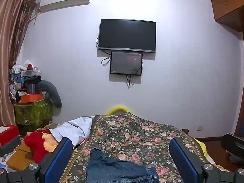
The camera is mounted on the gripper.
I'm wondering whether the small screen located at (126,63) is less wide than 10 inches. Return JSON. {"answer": false}
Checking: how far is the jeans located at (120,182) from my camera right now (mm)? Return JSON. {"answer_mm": 390}
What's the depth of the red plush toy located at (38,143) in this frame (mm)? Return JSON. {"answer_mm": 613}
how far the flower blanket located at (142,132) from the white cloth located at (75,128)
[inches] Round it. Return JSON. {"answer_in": 19}
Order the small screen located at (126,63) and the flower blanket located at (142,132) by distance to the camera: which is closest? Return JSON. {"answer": "flower blanket"}
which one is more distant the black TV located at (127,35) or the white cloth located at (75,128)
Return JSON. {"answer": "black TV"}
